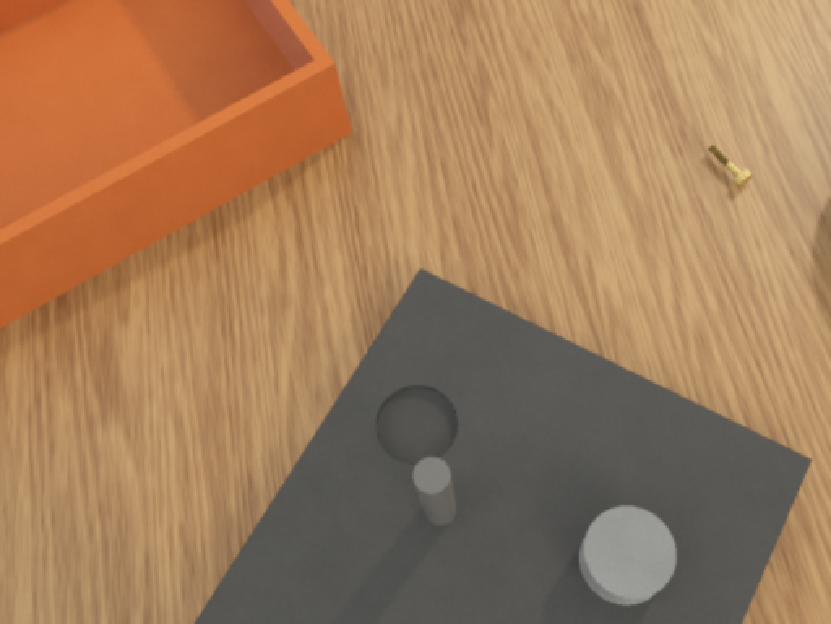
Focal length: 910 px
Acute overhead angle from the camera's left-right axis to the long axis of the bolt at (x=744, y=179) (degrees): 55 deg
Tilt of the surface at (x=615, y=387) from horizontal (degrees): 0 deg
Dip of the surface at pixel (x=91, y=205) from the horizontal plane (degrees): 89 deg
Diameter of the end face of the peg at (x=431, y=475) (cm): 1 centimetre
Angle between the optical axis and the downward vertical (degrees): 25 deg
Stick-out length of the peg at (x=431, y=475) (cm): 5 centimetres
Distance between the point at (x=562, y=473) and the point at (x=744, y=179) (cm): 14 centimetres
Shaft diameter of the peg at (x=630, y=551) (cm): 3 centimetres
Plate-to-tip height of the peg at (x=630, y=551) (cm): 2 centimetres
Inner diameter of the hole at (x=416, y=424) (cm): 3 centimetres
